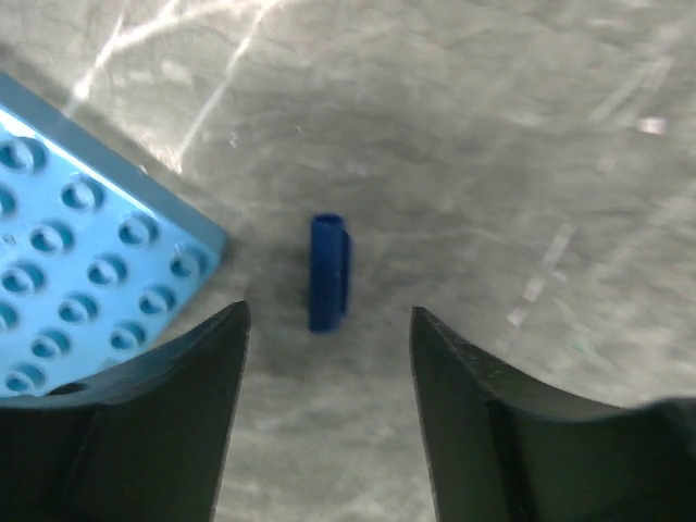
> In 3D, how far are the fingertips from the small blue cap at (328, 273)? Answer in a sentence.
From the end effector fingertips to the small blue cap at (328, 273) it is 15 millimeters.
